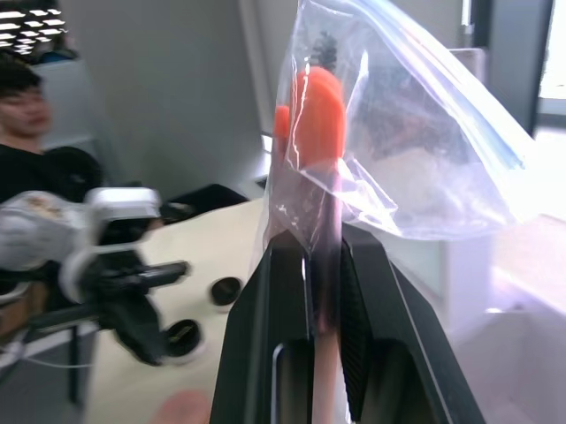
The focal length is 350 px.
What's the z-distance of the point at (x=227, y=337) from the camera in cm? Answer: 6.2
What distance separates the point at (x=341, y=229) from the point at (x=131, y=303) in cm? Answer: 25.2
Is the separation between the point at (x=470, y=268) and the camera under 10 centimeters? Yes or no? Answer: no
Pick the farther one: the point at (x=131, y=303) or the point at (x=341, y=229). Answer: point at (x=131, y=303)
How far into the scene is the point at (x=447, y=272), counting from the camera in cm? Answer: 23.9
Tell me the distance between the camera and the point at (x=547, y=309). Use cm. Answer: 24.1
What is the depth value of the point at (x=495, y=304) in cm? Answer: 26.5
